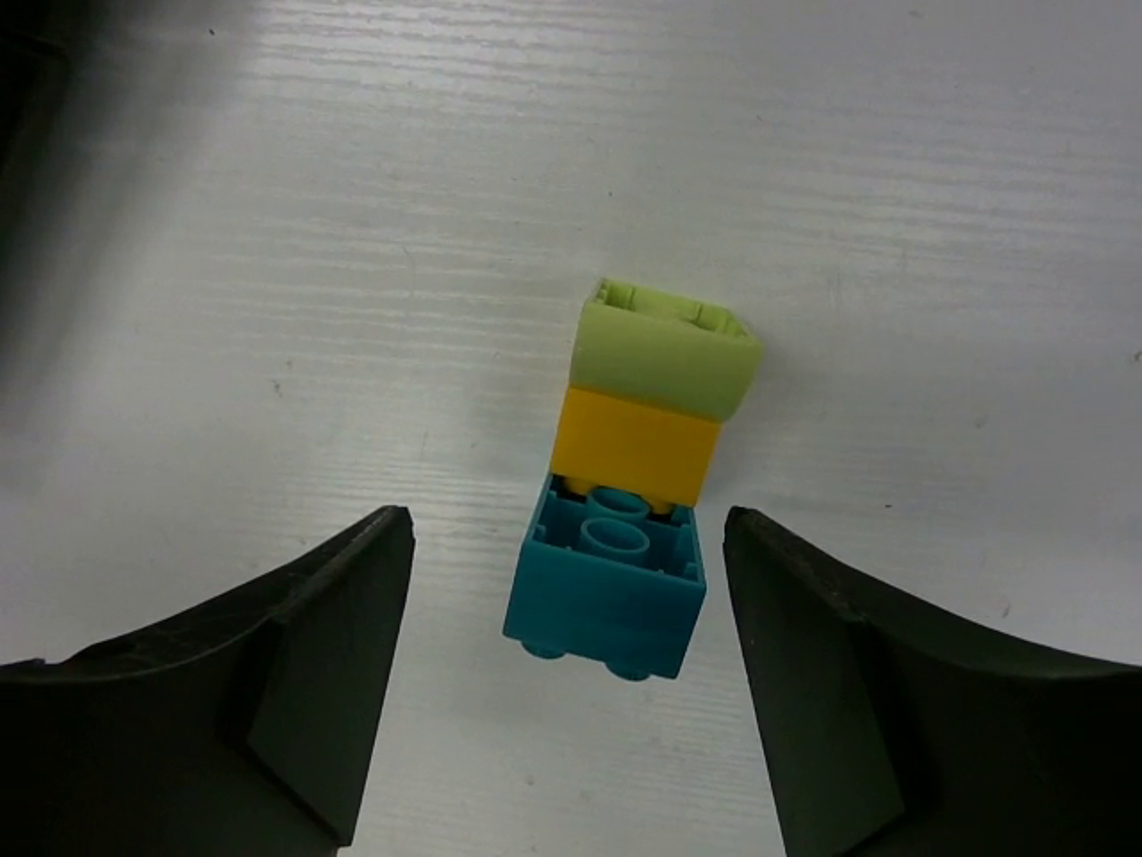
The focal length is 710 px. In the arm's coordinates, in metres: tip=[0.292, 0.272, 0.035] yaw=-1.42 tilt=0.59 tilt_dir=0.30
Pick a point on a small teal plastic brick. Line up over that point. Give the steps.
Small teal plastic brick: pixel (609, 588)
Where the gripper would land: (565, 524)
Gap right in the image ≈ 0.011 m
Gap up in the image ≈ 0.002 m
Image right, in the arm's axes = (cos(yaw), sin(yaw)) = (cos(-1.42), sin(-1.42)) = (0.150, -0.989)
Image up, in the arm's axes = (-sin(yaw), cos(yaw)) = (0.989, 0.150)
Move = gap right * image right + gap up * image up = 0.011 * (0.150, -0.989) + 0.002 * (0.989, 0.150) = (0.004, -0.011) m
Target = tip + move = (0.292, 0.272) + (0.004, -0.011) = (0.296, 0.261) m
Distance to move = sqrt(0.004^2 + (-0.011)^2) = 0.012 m
Already lined up (within 0.02 m)? 0.012 < 0.02, so yes
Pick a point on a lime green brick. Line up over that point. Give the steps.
Lime green brick: pixel (661, 349)
Where the gripper would land: (565, 524)
Gap right in the image ≈ 0.019 m
Gap up in the image ≈ 0.040 m
Image right, in the arm's axes = (cos(yaw), sin(yaw)) = (cos(-1.42), sin(-1.42)) = (0.150, -0.989)
Image up, in the arm's axes = (-sin(yaw), cos(yaw)) = (0.989, 0.150)
Move = gap right * image right + gap up * image up = 0.019 * (0.150, -0.989) + 0.040 * (0.989, 0.150) = (0.042, -0.013) m
Target = tip + move = (0.292, 0.272) + (0.042, -0.013) = (0.334, 0.259) m
Distance to move = sqrt(0.042^2 + (-0.013)^2) = 0.044 m
Already lined up (within 0.02 m)? 0.044 >= 0.02, so no
